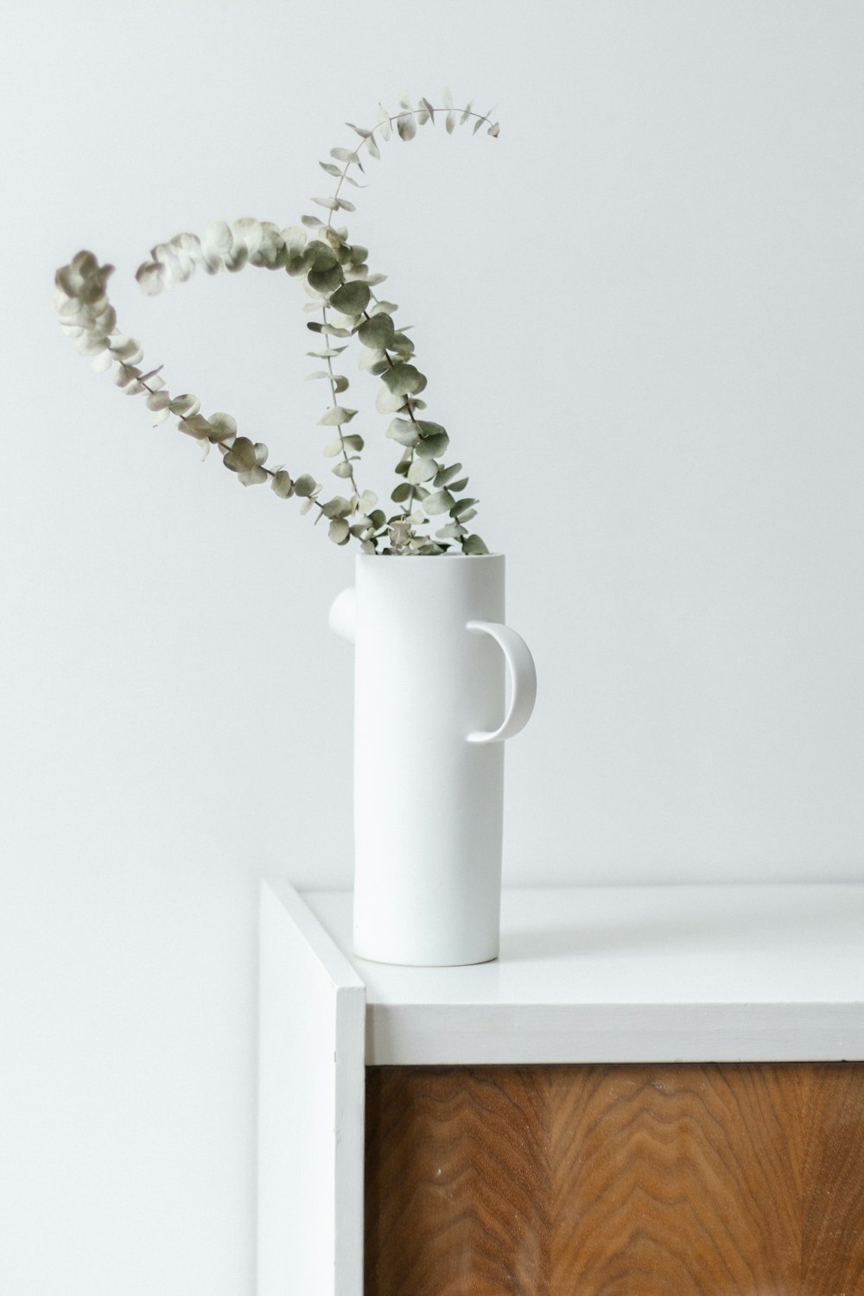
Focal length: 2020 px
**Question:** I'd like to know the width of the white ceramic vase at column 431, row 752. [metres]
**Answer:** About 0.10 m.

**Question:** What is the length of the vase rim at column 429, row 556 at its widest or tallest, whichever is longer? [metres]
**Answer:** About 0.10 m.

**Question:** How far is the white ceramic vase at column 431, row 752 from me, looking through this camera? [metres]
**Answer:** About 1.36 m.

